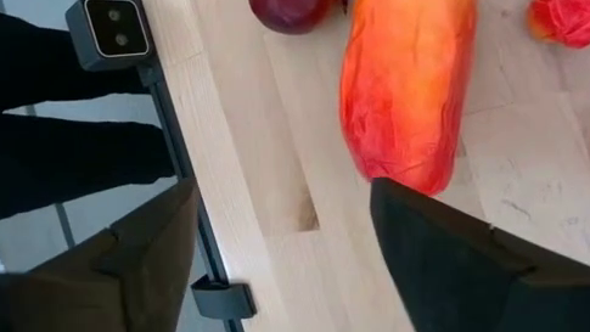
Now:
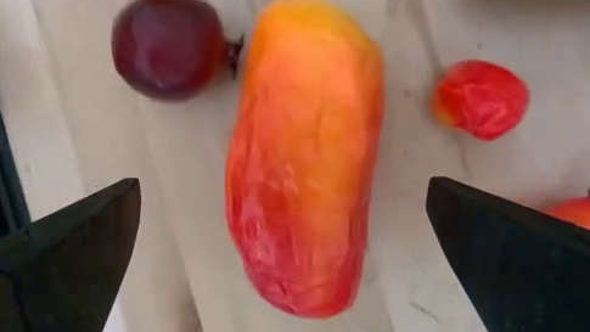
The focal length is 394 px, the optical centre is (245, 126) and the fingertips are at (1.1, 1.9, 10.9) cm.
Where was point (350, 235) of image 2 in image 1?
[443, 125]
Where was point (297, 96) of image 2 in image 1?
[398, 17]
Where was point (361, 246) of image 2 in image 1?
[453, 137]
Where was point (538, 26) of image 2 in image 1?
out of view
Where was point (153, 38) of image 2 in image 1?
out of view
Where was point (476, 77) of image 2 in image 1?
out of view
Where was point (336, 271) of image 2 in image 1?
[431, 155]
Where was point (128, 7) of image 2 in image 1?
out of view
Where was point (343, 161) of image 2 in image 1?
[437, 66]
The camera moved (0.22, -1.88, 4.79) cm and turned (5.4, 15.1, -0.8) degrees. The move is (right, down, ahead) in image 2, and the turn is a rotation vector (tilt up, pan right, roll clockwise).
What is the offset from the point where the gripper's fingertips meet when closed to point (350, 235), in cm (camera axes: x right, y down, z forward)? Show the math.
Match in image 1: (443, 125)
Lens distortion: small
With the camera's turn undone = (443, 125) rotated by (-5.4, -15.1, 0.8) degrees = (326, 163)
Disparity in y = 163 - 235 = -72 px
Pixels from centre = 163 - 126 = 37 px
Depth = (focal length * move down - pixels from centre * move ahead) / disparity = (394 * (-1.88) - 37 * 4.79) / (-72) = (-740.72 - 177.23) / (-72) = -917.95 / (-72) = 12.7 cm
Right of the camera = (x - centre x) * depth / focal length = (350 - 245) * 12.7 / 394 = 3.4 cm
Down from the camera = (y - centre y) * depth / focal length = (235 - 126) * 12.7 / 394 = 3.5 cm
From the fingertips = (right, down, depth) - fingertips = (3.4, 3.5, 12.7) - (1.1, 1.9, 10.9) = (2.3, 1.6, 1.8) cm
Between the fingers? no
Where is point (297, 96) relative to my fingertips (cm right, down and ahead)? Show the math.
Match in image 1: (398, 17)
Lens distortion: small
With the camera's turn undone = (398, 17) rotated by (-5.4, -15.1, 0.8) degrees = (286, 63)
Disparity in y = 63 - 96 = -33 px
Pixels from centre = 63 - 126 = -63 px
Depth = (focal length * move down - pixels from centre * move ahead) / disparity = (394 * (-1.88) - (-63) * 4.79) / (-33) = (-740.72 - (-301.77)) / (-33) = -438.95 / (-33) = 13.3 cm
Right of the camera = (x - centre x) * depth / focal length = (297 - 245) * 13.3 / 394 = 1.8 cm
Down from the camera = (y - centre y) * depth / focal length = (96 - 126) * 13.3 / 394 = -1.0 cm
From the fingertips = (right, down, depth) - fingertips = (1.8, -1.0, 13.3) - (1.1, 1.9, 10.9) = (0.7, -2.9, 2.4) cm
Between the fingers? no
